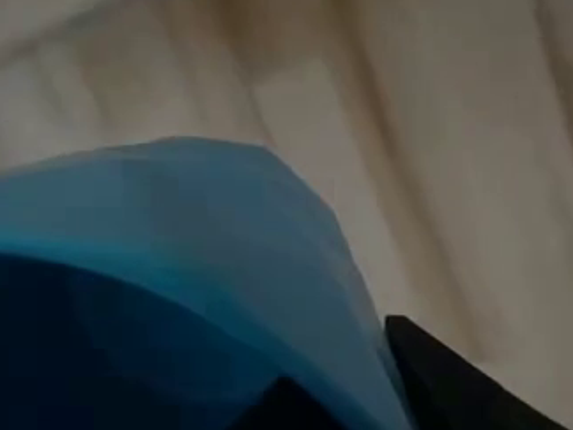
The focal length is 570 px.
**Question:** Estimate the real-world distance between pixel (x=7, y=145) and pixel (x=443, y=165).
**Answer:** My estimate is 26.6 cm.

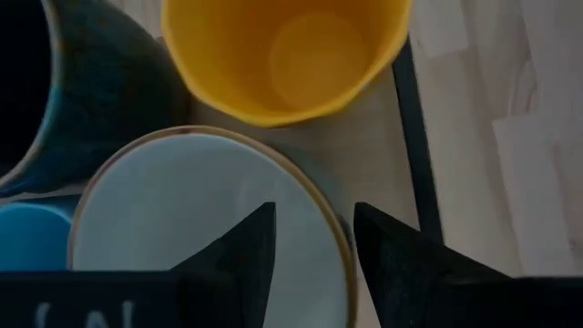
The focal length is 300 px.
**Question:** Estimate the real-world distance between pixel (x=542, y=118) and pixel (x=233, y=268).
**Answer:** My estimate is 35.5 cm.

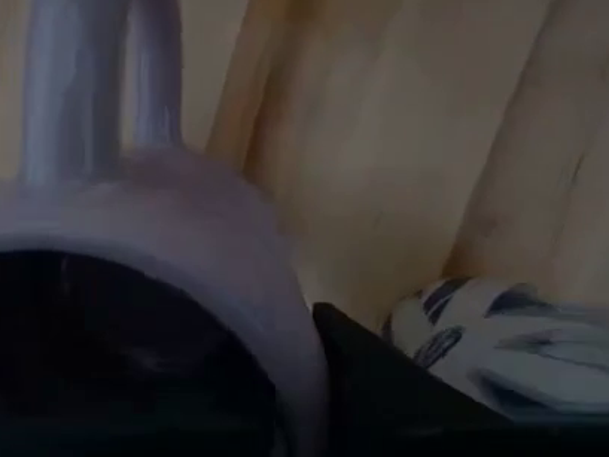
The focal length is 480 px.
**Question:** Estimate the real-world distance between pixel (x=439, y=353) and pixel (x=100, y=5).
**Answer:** My estimate is 15.1 cm.

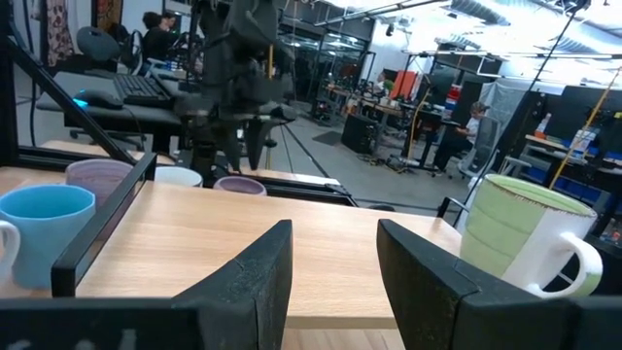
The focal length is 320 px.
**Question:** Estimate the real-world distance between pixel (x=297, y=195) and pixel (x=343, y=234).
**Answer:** My estimate is 41.8 cm.

